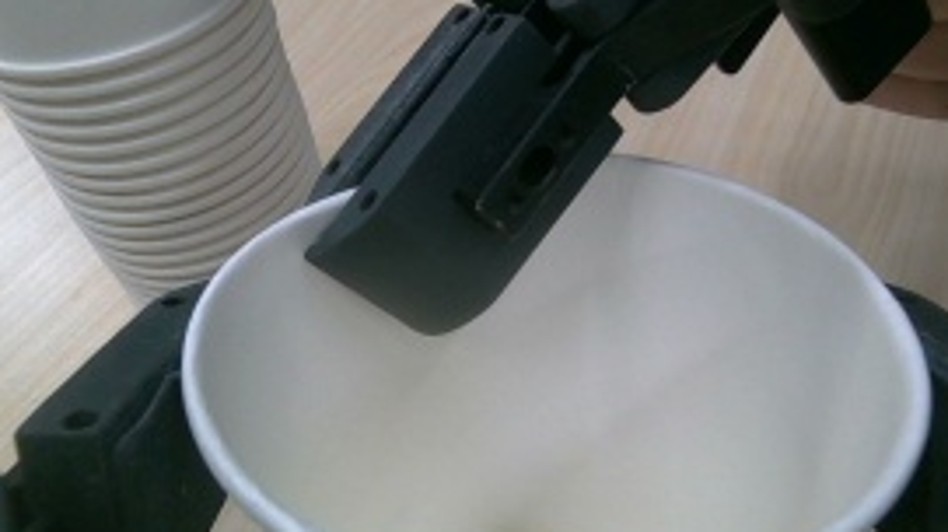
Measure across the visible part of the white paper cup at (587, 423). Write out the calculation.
True span ≈ 6.1 cm
Edge pixels: (194, 423), (925, 423)
Apparent span = 925 - 194 = 731 px
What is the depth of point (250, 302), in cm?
8.0
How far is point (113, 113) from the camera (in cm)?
17.1
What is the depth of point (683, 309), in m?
0.098
